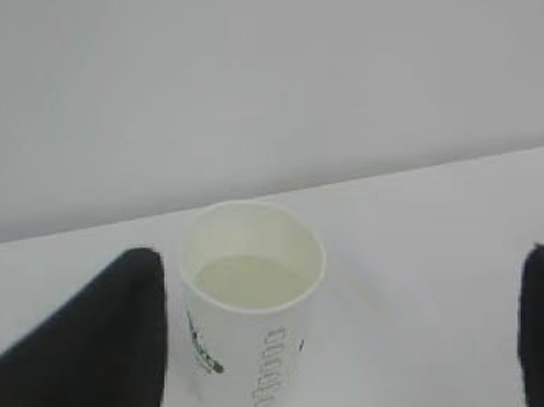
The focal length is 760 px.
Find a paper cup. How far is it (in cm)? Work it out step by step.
Position in the image: (247, 345)
Edge pixels: (186, 312), (309, 312)
Size in pixels = 309 - 186 = 123 px
Real size ~ 6.7 cm
Distance from the camera = focal length * real size / size in pixels = 760 * 6.7 / 123 = 41.4 cm
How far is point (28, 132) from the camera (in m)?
0.56
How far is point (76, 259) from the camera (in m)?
0.57
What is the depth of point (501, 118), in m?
0.72
